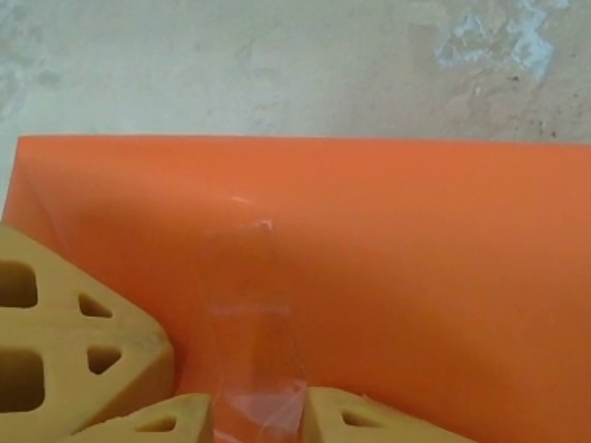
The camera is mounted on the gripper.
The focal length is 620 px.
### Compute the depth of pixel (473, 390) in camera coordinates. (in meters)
roughly 0.081 meters

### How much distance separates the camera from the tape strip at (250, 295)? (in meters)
roughly 0.098 meters

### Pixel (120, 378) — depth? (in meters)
roughly 0.091 meters

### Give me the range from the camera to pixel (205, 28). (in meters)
roughly 0.294 meters

